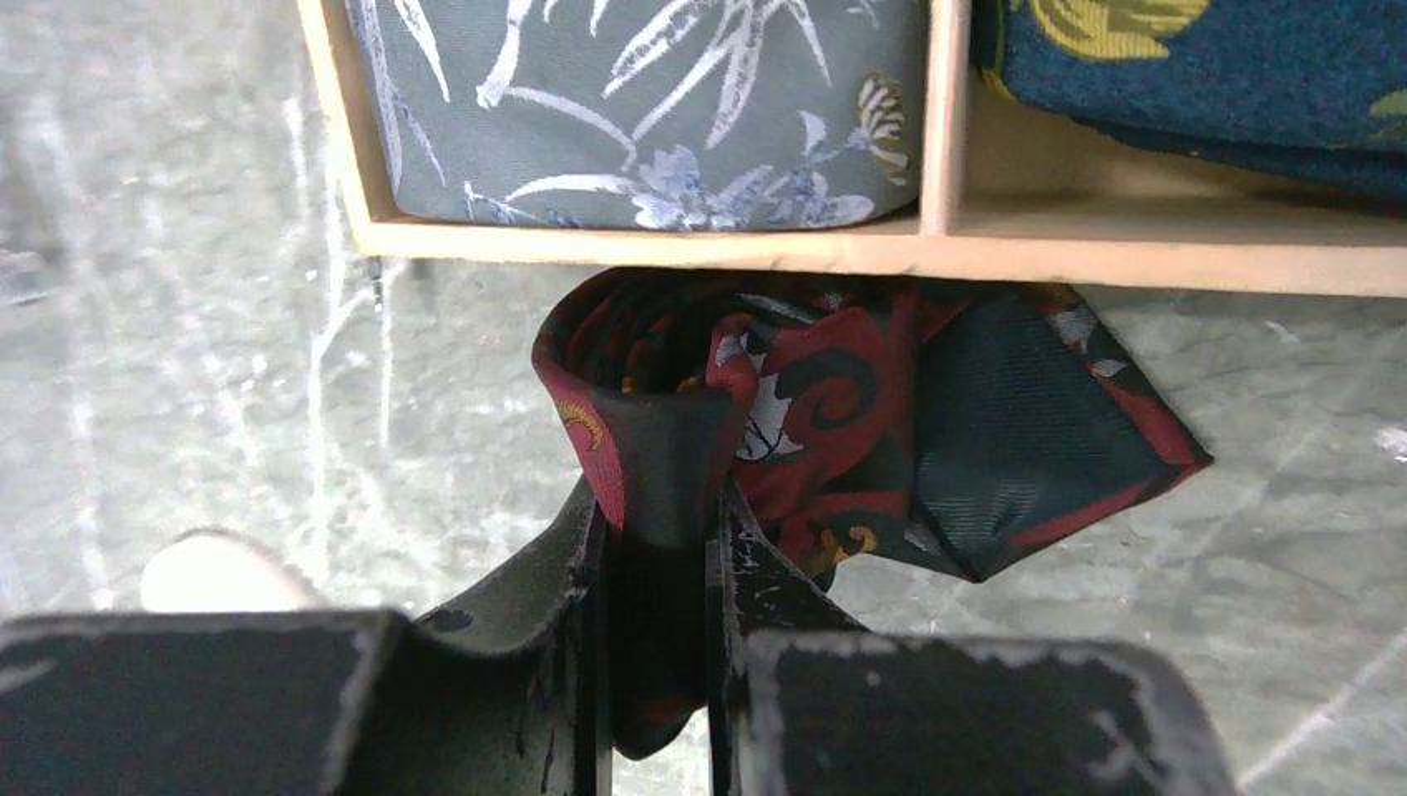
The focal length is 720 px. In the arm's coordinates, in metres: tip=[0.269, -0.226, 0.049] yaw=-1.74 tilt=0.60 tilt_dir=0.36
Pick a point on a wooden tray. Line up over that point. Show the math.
Wooden tray: pixel (1273, 232)
Spot straight below the gripper: (730, 414)
Offset right in the picture ≈ 0.089 m
Offset up in the picture ≈ 0.059 m
Picture right, in the arm's axes = (cos(yaw), sin(yaw)) = (cos(-1.74), sin(-1.74)) = (-0.168, -0.986)
Picture up, in the arm's axes = (-sin(yaw), cos(yaw)) = (0.986, -0.168)
Move = offset right · picture right + offset up · picture up = 0.089 · (-0.168, -0.986) + 0.059 · (0.986, -0.168) = (0.043, -0.098) m
Target = tip + move = (0.269, -0.226) + (0.043, -0.098) = (0.312, -0.324) m
Distance to move = √(0.043² + (-0.098)²) = 0.107 m
Lined up before the move (within 0.02 m)? 0.107 ≥ 0.02, so no
